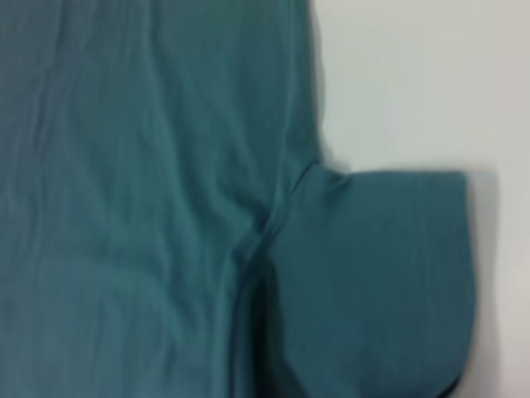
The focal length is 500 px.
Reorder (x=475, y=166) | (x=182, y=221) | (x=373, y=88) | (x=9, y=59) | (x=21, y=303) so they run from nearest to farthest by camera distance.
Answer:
(x=475, y=166)
(x=373, y=88)
(x=182, y=221)
(x=21, y=303)
(x=9, y=59)

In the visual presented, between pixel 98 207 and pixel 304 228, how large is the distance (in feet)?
0.578

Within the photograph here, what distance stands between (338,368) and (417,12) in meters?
0.178

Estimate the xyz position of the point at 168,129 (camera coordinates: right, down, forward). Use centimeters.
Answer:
(-6.8, -4.8, 33.9)

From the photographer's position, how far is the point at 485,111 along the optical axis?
0.725 feet

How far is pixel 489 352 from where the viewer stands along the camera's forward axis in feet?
0.630

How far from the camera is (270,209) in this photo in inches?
10.48

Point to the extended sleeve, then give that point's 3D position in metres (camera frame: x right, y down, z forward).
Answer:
(381,274), at (0.049, 0.033, 0.223)

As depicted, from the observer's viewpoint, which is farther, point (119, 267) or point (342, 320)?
point (119, 267)

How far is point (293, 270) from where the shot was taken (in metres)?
0.247

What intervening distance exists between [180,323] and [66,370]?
102 millimetres

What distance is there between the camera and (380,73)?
258 millimetres

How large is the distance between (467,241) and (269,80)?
150 millimetres

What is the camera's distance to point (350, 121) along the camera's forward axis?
0.850ft

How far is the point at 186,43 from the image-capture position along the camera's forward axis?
1.181 ft

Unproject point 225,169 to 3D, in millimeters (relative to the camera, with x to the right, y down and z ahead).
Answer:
(-26, -19, 294)

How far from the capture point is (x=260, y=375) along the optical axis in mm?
238

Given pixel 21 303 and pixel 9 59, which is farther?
pixel 9 59
